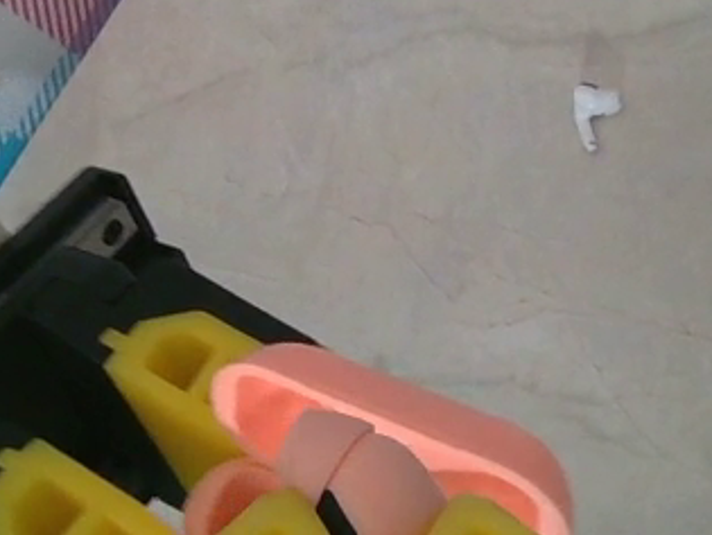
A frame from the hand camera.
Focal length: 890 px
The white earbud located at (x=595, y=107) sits 41.1 centimetres from the camera.
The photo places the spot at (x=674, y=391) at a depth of 35.5 centimetres.
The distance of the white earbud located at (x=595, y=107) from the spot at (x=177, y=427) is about 31.0 centimetres.
